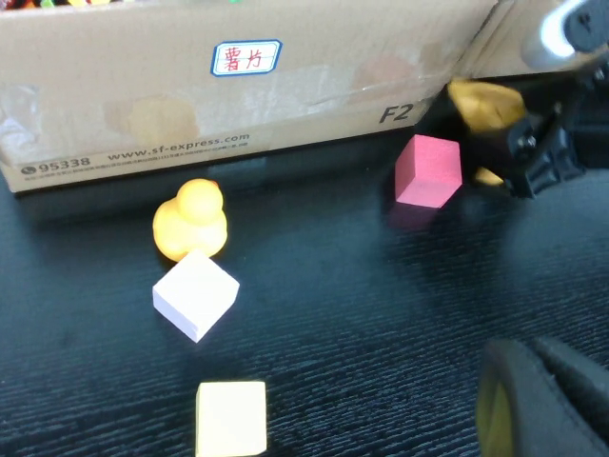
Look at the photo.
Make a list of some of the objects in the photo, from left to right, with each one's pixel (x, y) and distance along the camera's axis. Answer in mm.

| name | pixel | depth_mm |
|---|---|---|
| cardboard box | [93, 92] | 304 |
| yellow rubber duck | [194, 219] | 363 |
| white cube | [196, 292] | 339 |
| white cube | [231, 416] | 313 |
| pink cube | [428, 170] | 422 |
| cardboard box | [496, 51] | 485 |

